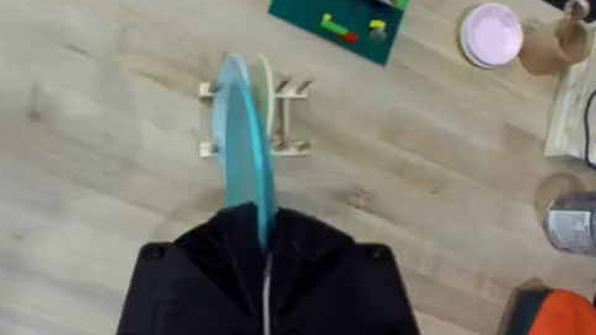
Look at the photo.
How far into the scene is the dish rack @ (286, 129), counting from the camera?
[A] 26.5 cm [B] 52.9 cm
B
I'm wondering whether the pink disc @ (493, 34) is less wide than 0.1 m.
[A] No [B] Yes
B
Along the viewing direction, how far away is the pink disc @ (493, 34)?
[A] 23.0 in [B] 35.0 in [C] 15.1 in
A
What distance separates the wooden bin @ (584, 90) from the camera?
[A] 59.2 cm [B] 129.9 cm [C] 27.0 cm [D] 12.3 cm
A
